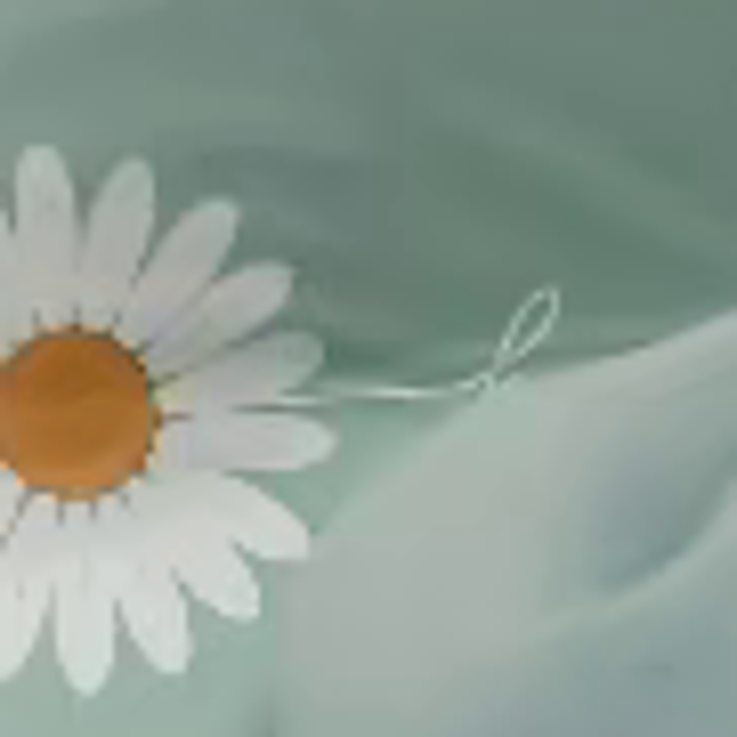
Tell me the distance from the camera to point column 328, row 433.
Answer: 46.0 centimeters
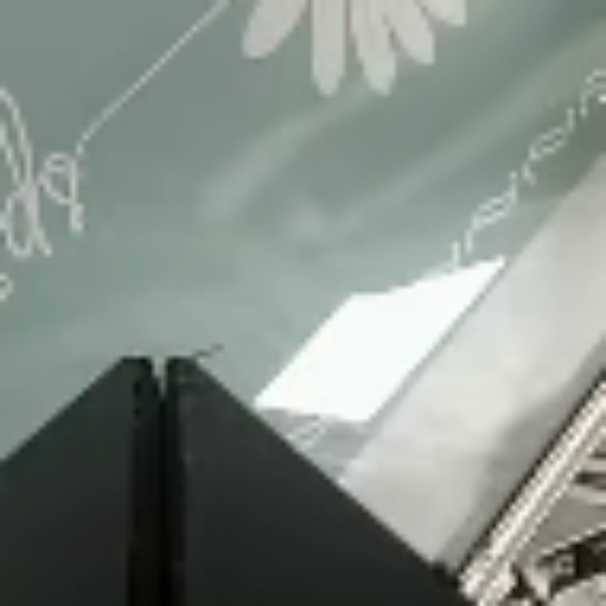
Tell me the distance from the camera to point column 35, row 251.
Answer: 40.1 centimeters
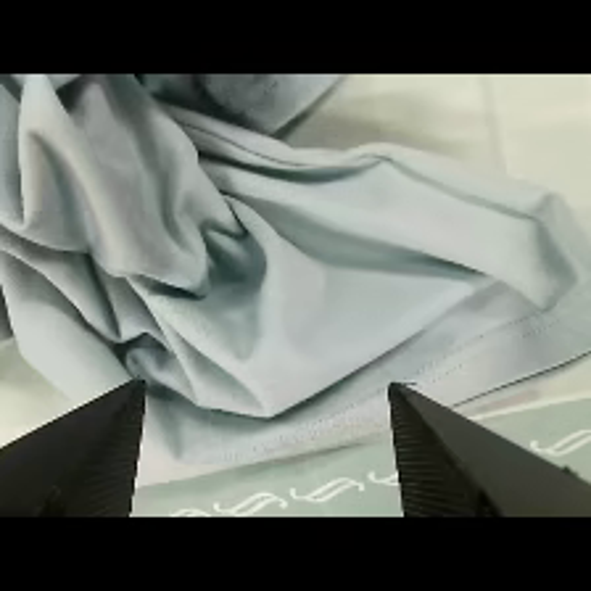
Tell me the distance from the camera to point column 550, row 486.
Answer: 7.9 centimeters
